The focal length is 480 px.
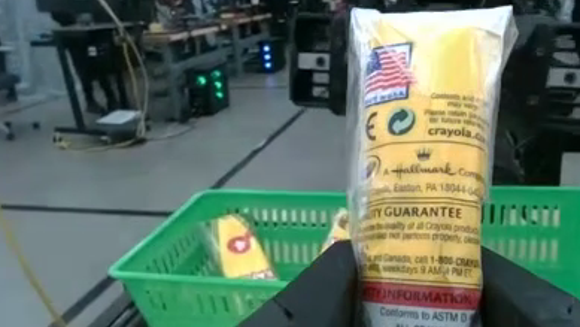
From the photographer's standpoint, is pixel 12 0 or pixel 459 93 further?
pixel 12 0

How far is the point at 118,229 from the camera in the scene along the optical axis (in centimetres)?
276.5

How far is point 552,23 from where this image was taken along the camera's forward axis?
227 millimetres

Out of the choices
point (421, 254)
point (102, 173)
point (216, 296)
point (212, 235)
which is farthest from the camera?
point (102, 173)

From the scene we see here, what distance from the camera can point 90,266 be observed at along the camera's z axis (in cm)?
241.0

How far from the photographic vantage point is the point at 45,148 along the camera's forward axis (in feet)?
14.11

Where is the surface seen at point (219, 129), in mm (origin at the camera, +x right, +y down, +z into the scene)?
(-600, -302, 4430)

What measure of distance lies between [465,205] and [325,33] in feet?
0.75

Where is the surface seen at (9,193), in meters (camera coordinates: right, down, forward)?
(-1.789, 0.196, 3.402)

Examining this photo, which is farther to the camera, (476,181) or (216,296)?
(216,296)

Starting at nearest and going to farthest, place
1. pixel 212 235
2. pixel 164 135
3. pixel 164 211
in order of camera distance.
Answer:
pixel 212 235
pixel 164 211
pixel 164 135

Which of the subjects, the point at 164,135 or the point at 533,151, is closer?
the point at 533,151

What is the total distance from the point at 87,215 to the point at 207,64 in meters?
2.45

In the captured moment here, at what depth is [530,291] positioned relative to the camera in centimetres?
7.2

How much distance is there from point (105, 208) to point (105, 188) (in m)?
0.33

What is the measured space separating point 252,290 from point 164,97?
4.66m

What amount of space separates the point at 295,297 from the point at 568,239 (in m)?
0.29

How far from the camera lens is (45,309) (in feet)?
6.91

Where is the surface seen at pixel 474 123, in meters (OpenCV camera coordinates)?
(0.035, -0.008, 0.086)

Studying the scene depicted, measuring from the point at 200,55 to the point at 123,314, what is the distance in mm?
4964

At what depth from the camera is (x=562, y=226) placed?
0.978 feet

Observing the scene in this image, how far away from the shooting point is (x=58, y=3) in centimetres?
406.0

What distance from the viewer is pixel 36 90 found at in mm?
5210
